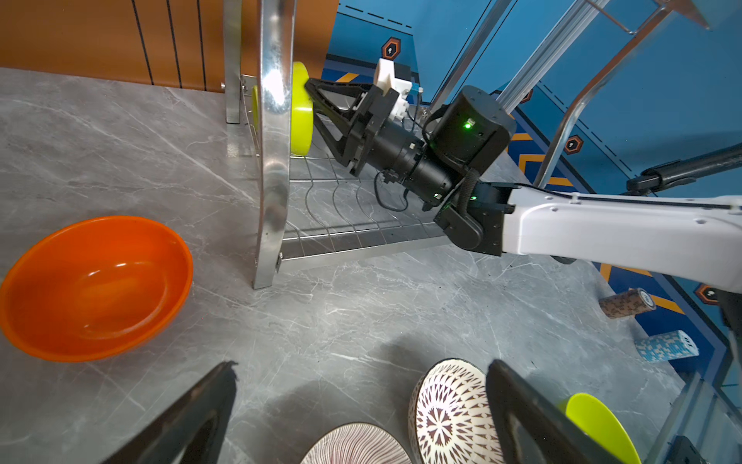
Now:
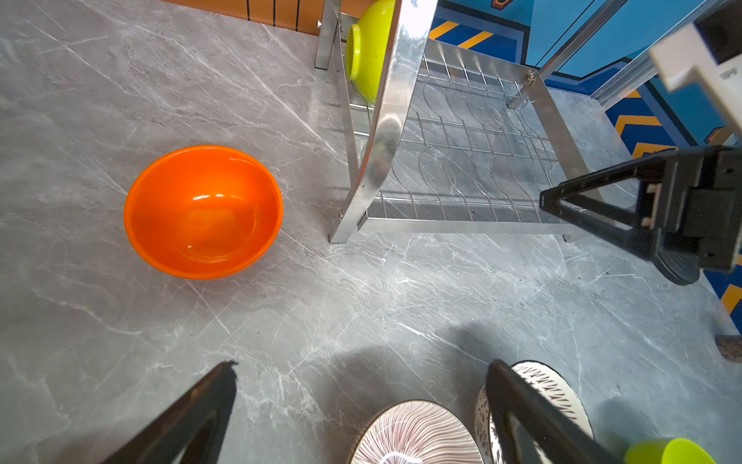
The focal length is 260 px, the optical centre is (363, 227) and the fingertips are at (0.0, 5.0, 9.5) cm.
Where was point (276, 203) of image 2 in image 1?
[186, 262]
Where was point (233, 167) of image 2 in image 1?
[134, 234]
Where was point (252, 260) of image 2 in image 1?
[161, 324]
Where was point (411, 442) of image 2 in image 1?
out of view
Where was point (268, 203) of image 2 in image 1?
[178, 264]
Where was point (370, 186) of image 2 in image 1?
[272, 231]
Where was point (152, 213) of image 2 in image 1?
[35, 299]
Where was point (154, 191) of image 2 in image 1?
[37, 275]
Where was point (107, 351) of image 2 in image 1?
out of view
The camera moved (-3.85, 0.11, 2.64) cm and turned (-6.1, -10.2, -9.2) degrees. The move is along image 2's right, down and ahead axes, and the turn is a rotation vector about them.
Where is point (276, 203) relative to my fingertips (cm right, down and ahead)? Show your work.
Same point in image 1: (186, 262)
Lens distortion: small
Corrected for the turn = (186, 262) rotated by (6.1, 10.2, 9.2) degrees = (246, 210)
Parallax in x = 246 - 276 = -30 px
Pixels from centre = 246 - 363 = -117 px
Depth = (focal length × move right - pixels from centre × move ahead) / parallax = (260 × (-3.85) - (-117) × 2.64) / (-30) = (-1001 - (-308.88)) / (-30) = -692.12 / (-30) = 23.1 cm
Right of the camera = (x - centre x) × depth / focal length = (276 - 363) × 23.1 / 260 = -7.7 cm
Down from the camera = (y - centre y) × depth / focal length = (203 - 227) × 23.1 / 260 = -2.1 cm
From the fingertips = (right, down, depth) - fingertips = (-7.7, -2.1, 23.1) - (0.0, 5.0, 9.5) = (-7.7, -7.1, 13.6) cm
Between the fingers? no
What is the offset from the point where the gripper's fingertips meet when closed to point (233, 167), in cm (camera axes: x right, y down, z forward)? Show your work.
Same point in image 1: (134, 234)
Lens distortion: small
Corrected for the turn = (134, 234) rotated by (6.1, 10.2, 9.2) degrees = (208, 178)
Parallax in x = 208 - 233 = -25 px
Pixels from centre = 208 - 363 = -155 px
Depth = (focal length × move right - pixels from centre × move ahead) / parallax = (260 × (-3.85) - (-155) × 2.64) / (-25) = (-1001 - (-409.2)) / (-25) = -591.8 / (-25) = 23.7 cm
Right of the camera ≈ -11.8 cm
Down from the camera ≈ -5.1 cm
From the fingertips = (right, down, depth) - fingertips = (-11.8, -5.1, 23.7) - (0.0, 5.0, 9.5) = (-11.8, -10.1, 14.2) cm
Between the fingers? no
